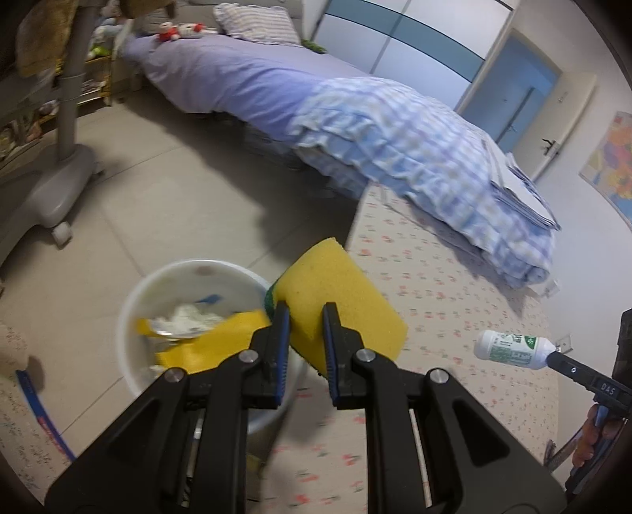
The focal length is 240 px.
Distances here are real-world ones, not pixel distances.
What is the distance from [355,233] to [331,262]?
220mm

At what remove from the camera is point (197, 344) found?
21.0 cm

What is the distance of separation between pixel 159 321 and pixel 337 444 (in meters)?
0.222

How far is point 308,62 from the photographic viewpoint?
0.983 meters

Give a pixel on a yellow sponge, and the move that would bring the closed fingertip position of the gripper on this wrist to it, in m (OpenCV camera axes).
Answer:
(339, 292), offset (0.020, -0.010, 0.008)

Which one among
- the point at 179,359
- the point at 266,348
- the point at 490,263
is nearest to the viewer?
the point at 266,348

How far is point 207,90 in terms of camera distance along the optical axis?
2.190 ft

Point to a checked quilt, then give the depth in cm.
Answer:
[415, 157], 43.0 cm

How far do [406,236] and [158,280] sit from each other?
0.380 m

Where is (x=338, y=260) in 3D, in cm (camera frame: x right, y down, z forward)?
(2.0, 0.7, 14.9)

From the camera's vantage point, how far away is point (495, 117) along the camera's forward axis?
245.9 centimetres

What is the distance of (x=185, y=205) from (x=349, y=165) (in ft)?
1.604

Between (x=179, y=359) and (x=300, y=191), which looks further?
(x=300, y=191)

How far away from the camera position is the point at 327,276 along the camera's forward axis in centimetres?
14.1

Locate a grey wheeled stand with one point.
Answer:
(63,173)

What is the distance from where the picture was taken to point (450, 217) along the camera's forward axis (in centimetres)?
41.3

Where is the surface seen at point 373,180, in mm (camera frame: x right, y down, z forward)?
(134, -138, 461)

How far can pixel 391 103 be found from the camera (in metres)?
0.431

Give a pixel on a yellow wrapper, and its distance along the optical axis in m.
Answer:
(213, 344), 0.212 m

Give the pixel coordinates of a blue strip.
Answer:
(40, 415)

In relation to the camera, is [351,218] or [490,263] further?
[351,218]

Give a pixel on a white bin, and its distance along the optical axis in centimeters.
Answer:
(185, 272), 24.1 centimeters

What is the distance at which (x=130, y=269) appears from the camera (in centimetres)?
48.7
